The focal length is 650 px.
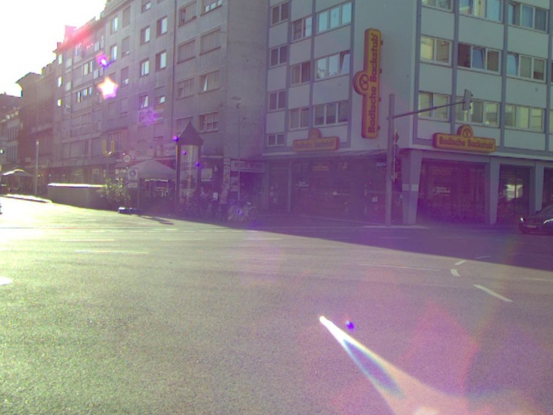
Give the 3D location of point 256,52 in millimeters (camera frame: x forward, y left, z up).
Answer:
(45222, 1451, 10423)

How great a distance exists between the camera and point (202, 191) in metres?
43.8

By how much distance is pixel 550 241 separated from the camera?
86.5 ft

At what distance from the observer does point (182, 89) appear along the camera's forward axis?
1957 inches

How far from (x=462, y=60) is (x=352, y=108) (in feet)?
25.6

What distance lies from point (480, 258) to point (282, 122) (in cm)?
2814

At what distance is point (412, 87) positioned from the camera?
33922 millimetres

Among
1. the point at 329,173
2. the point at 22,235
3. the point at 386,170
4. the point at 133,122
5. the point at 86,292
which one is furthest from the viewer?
the point at 133,122

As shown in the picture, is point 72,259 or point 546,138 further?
point 546,138

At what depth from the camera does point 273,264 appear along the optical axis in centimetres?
1161

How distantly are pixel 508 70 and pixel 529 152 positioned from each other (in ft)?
15.6

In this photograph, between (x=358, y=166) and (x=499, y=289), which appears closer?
(x=499, y=289)

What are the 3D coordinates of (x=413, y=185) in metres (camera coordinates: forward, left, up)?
(34.55, -7.06, 1.13)

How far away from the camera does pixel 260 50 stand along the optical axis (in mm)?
45420

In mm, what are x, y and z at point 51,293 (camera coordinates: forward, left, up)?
(7916, 2818, -1037)

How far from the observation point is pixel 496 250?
66.1 ft

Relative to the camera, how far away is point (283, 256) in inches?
530

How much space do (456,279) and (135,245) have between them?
6.74 metres

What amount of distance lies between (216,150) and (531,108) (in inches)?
774

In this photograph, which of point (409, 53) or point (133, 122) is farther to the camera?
point (133, 122)

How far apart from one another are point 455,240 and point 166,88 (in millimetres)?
33779

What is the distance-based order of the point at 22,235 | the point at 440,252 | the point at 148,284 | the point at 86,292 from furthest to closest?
the point at 440,252, the point at 22,235, the point at 148,284, the point at 86,292

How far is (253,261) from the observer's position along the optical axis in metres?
12.1
